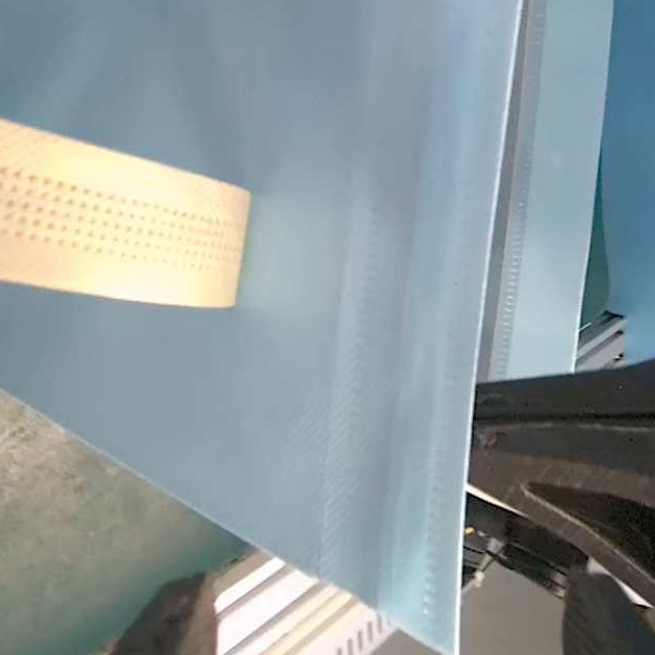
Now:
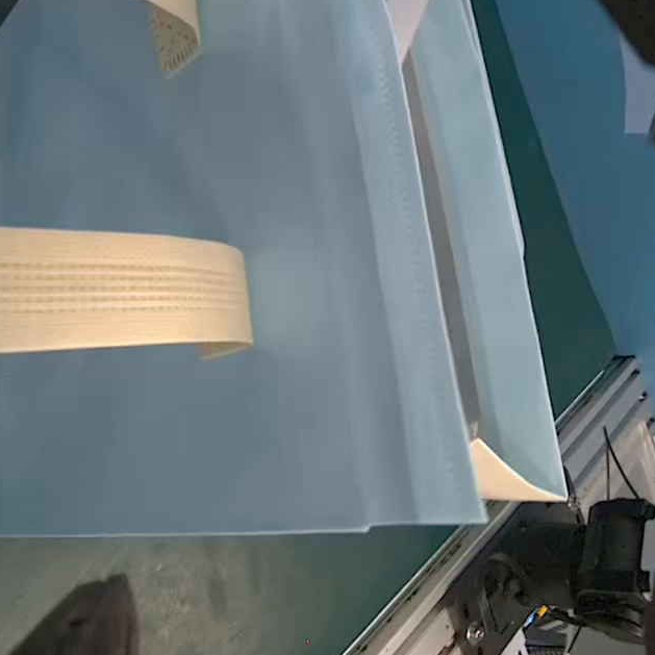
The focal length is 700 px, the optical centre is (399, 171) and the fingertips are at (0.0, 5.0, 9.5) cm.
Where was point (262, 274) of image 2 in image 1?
[268, 223]
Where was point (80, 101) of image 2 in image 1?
out of view
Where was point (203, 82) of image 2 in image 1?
out of view
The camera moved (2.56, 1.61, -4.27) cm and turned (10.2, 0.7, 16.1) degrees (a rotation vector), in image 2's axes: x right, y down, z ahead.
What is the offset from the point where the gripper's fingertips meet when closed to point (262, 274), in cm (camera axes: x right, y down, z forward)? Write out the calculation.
In image 1: (268, 223)
Lens distortion: small
With the camera's turn undone = (268, 223) rotated by (-10.2, -0.7, -16.1) degrees = (293, 387)
Disparity in y = 387 - 274 = 113 px
Pixels from centre = 387 - 171 = 216 px
Depth = (focal length * move down - pixels from centre * move ahead) / disparity = (700 * 1.61 - 216 * (-4.27)) / 113 = (1127 - (-922.32)) / 113 = 2049.32 / 113 = 18.1 cm
Right of the camera: about -3.5 cm
Down from the camera: about 2.5 cm
Offset = (right, down, depth) - fingertips = (-3.5, 2.5, 18.1) - (0.0, 5.0, 9.5) = (-3.5, -2.5, 8.6) cm
Would closing now pinch that exact spot? no
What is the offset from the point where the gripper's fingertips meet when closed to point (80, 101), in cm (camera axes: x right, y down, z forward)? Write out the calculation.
In image 1: out of view, so can't triangulate
Depth by eye: about 25.7 cm
Right of the camera: about -11.7 cm
Down from the camera: about -2.4 cm
Offset = (right, down, depth) - fingertips = (-11.7, -2.4, 25.7) - (0.0, 5.0, 9.5) = (-11.7, -7.4, 16.2) cm
Would closing now pinch that exact spot? no
